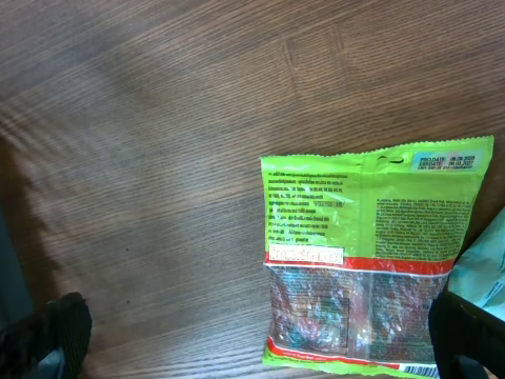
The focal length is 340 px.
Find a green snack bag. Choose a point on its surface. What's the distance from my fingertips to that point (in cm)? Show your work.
Where the fingertips would meet: at (258, 311), depth ≈ 9.5 cm
Green snack bag: at (369, 210), depth ≈ 21.8 cm
Ahead = object depth - fingertip depth = 21.8 - 9.5 = 12.3 cm
Right of the fingertips ≈ 7.0 cm
Down from the fingertips ≈ -2.1 cm
Distance = √(ahead² + right² + down²) = √(12.3² + 7.0² + (-2.1)²) = 14.3 cm
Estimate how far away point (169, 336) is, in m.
0.280
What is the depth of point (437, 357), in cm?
9.1
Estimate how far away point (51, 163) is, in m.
0.274
